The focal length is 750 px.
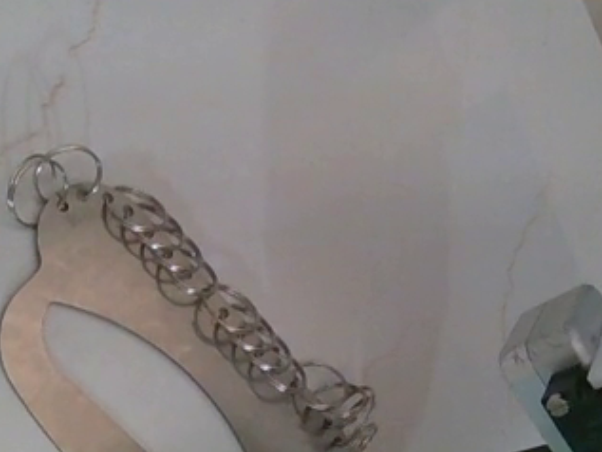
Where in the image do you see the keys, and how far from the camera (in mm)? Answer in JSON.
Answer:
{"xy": [232, 325], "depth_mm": 272}

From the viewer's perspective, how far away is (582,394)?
0.627ft

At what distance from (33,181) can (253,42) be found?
13.8 cm

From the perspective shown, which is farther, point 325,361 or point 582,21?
point 582,21

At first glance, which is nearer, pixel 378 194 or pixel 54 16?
pixel 54 16

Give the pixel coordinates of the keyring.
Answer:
(94,447)

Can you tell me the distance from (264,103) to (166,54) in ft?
0.165

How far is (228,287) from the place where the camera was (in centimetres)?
27.9

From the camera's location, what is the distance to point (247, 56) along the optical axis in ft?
1.109

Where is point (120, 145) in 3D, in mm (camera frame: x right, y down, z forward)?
(-66, -29, 272)

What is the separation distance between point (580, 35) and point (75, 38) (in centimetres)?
46.3

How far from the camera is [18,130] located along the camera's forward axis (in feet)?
0.807

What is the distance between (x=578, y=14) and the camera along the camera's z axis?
62.9 cm

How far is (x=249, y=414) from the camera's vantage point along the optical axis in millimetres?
263

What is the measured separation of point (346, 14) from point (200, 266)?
192mm

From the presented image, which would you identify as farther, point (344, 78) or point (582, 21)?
point (582, 21)

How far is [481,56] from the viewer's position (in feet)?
1.607

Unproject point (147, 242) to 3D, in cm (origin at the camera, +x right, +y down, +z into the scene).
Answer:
(-5.4, 0.6, 26.0)

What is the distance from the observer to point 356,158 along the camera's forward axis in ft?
1.190
